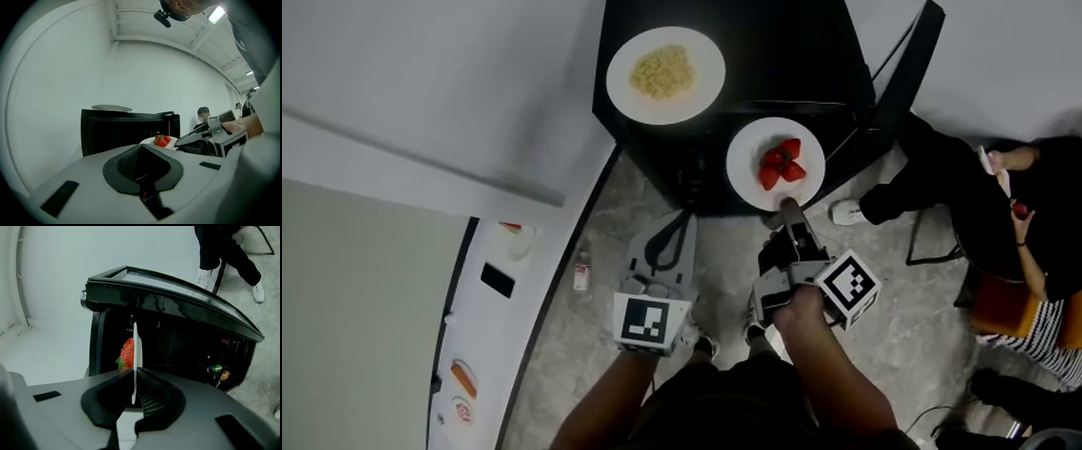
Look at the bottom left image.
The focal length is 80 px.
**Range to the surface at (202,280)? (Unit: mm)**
514 mm.

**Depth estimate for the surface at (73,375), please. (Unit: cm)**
62.3 cm.

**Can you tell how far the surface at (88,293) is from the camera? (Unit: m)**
0.131 m.

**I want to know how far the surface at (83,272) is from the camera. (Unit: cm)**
55.6 cm.

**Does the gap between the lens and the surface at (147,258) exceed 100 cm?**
No.

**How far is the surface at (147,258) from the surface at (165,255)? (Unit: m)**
0.153 m.

